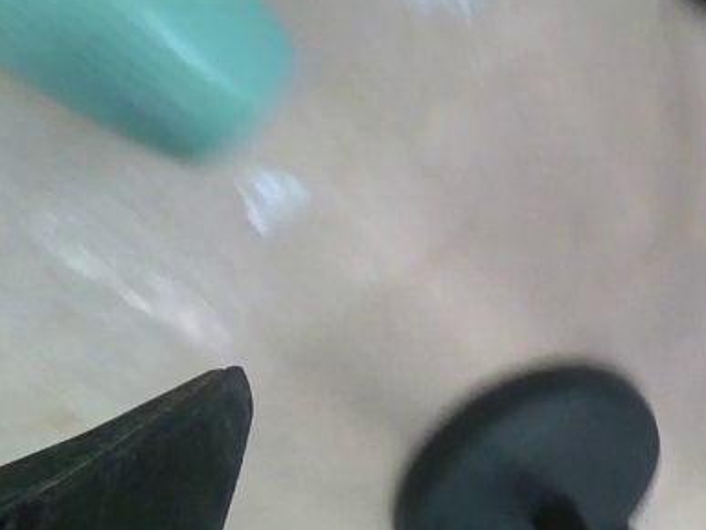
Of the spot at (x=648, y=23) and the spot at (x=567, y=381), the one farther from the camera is the spot at (x=567, y=381).
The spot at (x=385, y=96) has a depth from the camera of 8.5 inches.
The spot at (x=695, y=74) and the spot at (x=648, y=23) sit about 1.1 inches from each other.
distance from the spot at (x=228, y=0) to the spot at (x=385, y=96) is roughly 2.6 inches
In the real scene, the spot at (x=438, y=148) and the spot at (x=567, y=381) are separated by 4.3 inches, point to point.
